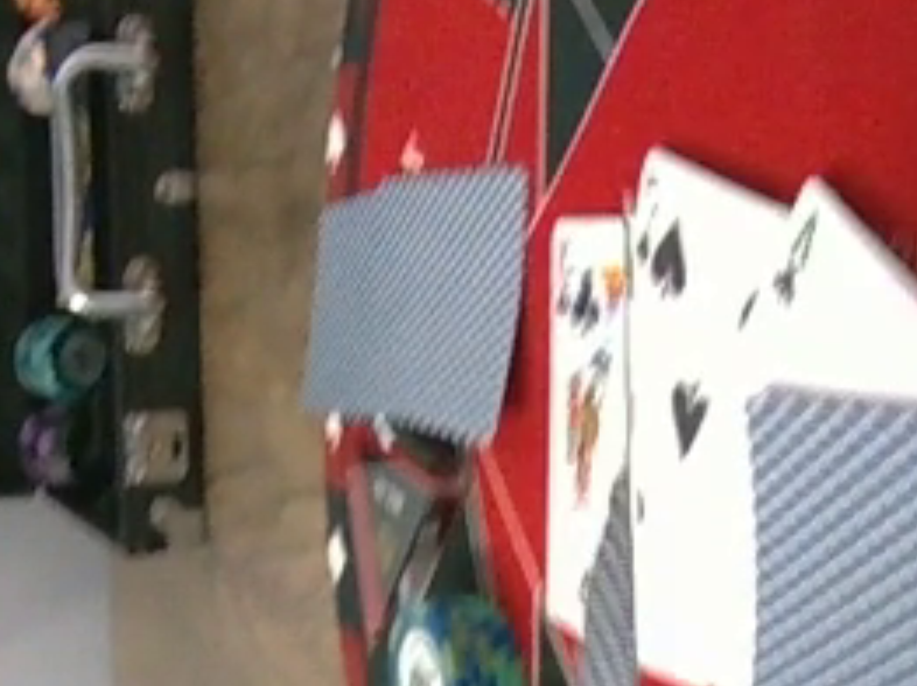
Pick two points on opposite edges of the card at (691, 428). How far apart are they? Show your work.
Actual size: about 9.4 cm
Edges: (673, 685), (710, 172)
Apparent size = sqrt((710 - 673)^2 + (685 - 172)^2) = 514 px
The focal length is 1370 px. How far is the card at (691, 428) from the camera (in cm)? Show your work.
Depth = focal length * actual size / apparent size = 1370 * 9.4 / 514 = 25.1 cm
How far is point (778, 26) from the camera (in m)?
0.22
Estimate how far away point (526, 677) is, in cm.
31.3
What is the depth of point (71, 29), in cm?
61.5
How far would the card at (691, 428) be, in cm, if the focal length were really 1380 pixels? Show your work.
Depth = focal length * actual size / apparent size = 1380 * 9.4 / 514 = 25.2 cm
